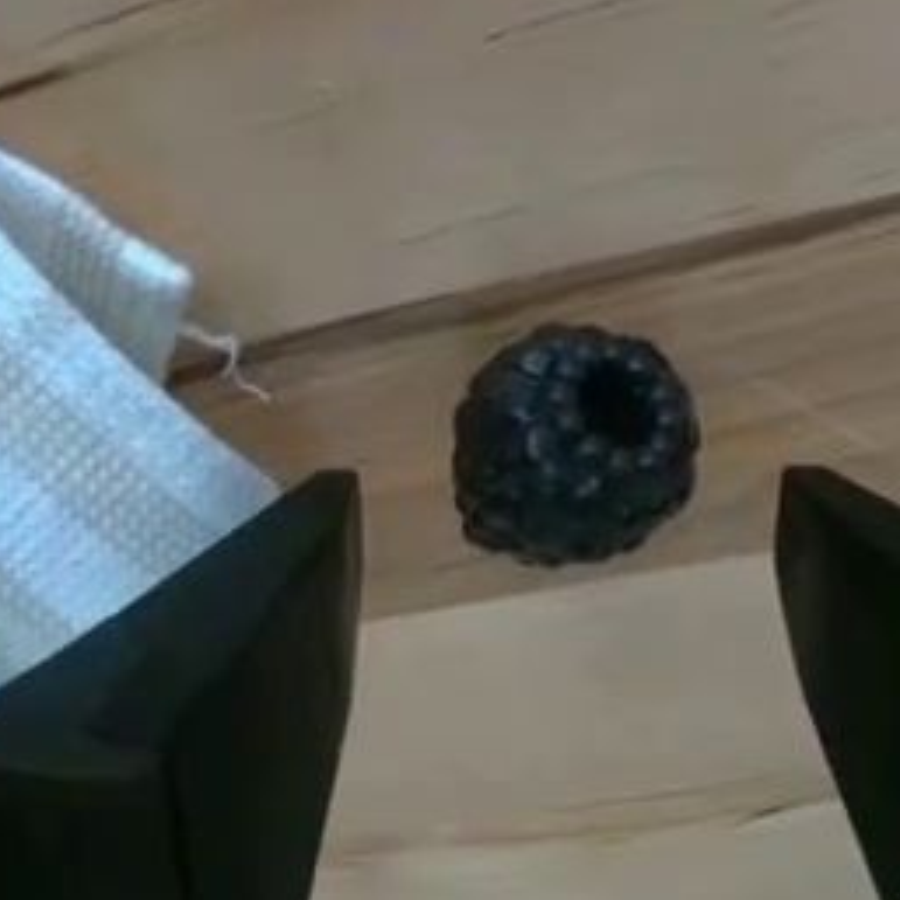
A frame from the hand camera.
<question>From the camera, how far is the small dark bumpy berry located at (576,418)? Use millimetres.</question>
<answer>In this image, the depth of the small dark bumpy berry located at (576,418) is roughly 104 millimetres.</answer>
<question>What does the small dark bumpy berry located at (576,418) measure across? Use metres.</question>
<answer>Measured across, the small dark bumpy berry located at (576,418) comes to 0.022 metres.</answer>
